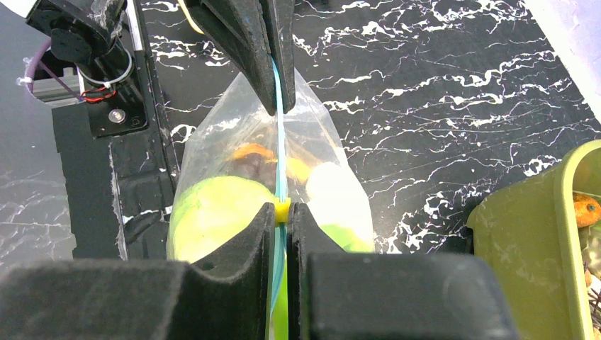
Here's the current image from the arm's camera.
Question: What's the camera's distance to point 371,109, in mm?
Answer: 471

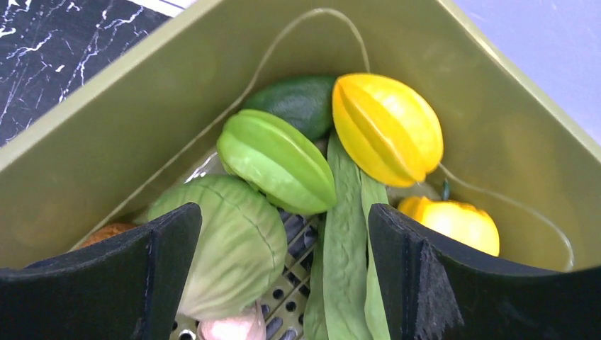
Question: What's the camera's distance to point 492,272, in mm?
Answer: 59

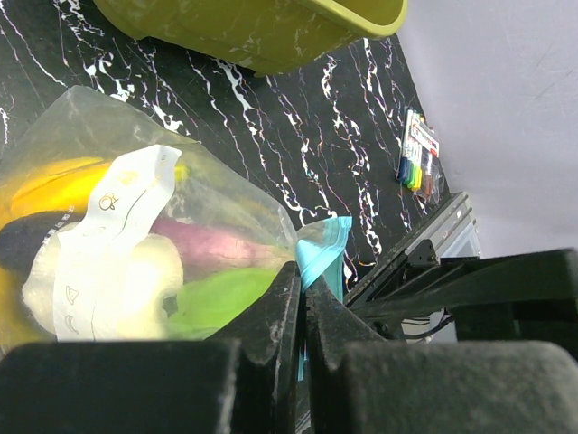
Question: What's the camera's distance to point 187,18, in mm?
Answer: 325

